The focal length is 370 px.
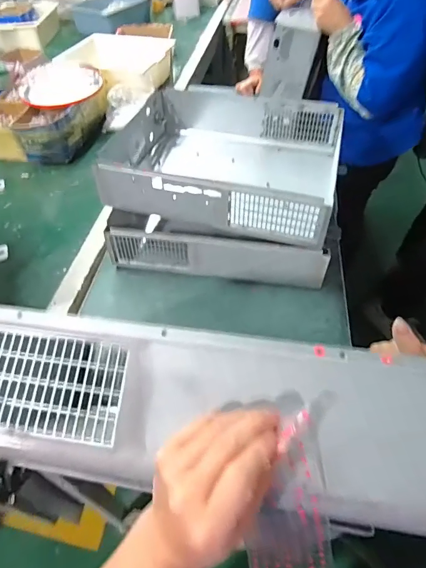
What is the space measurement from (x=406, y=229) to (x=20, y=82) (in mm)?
1424

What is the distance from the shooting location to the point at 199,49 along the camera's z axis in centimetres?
134.8

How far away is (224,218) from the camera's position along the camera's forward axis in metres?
0.637

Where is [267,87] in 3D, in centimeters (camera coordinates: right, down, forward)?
(13.7, -49.7, 87.7)

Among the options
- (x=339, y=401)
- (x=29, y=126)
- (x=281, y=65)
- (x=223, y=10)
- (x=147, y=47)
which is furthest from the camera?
(x=223, y=10)

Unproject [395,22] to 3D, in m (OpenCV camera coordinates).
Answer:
(0.363, -0.522, 0.682)

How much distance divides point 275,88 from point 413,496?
2.790 ft

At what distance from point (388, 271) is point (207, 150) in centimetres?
111.7

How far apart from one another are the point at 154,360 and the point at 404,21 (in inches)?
31.53

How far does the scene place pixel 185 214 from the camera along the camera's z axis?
0.660 m

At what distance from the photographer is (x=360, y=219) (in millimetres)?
1255

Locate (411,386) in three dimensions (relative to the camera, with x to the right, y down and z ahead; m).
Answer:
(0.146, 0.072, 0.299)

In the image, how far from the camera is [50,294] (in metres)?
0.738

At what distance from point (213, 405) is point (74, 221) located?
698 millimetres

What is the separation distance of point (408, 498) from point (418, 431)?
0.044 metres

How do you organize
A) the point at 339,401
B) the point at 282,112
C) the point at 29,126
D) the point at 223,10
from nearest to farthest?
the point at 339,401 → the point at 282,112 → the point at 29,126 → the point at 223,10

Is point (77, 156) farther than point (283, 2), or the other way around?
point (77, 156)

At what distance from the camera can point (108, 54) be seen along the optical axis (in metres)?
1.268

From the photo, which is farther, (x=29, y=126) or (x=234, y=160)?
(x=29, y=126)

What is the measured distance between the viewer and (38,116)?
949mm

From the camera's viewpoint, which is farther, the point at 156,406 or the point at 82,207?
the point at 82,207

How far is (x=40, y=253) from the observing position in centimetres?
80.0

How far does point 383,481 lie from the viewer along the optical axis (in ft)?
0.983
